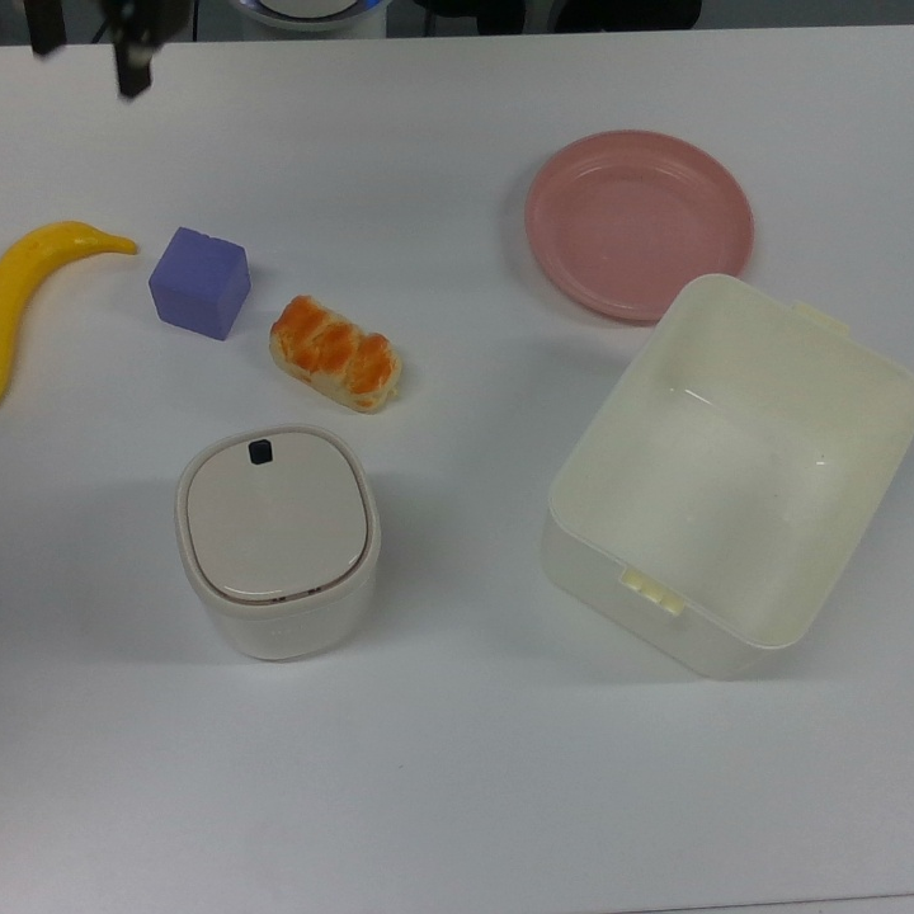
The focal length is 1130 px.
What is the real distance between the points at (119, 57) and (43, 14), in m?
0.06
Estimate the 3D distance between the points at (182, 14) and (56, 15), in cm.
9.6
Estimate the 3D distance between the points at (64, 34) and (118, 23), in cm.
8.1
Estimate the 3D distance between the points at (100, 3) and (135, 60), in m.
0.04
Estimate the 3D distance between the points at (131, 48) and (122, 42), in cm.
0.8
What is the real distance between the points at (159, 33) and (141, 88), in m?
0.05
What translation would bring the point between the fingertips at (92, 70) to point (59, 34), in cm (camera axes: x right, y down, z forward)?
-2.0, -2.1, 0.3
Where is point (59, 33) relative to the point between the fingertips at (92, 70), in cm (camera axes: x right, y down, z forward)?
-1.9, -2.2, 0.2
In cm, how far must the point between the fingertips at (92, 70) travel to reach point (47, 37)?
3.0
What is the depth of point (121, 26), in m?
0.59
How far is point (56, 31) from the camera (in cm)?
64.7
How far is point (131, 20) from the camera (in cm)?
59.6
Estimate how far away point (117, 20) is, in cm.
59.1
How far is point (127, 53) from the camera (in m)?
0.61
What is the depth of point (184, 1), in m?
0.59
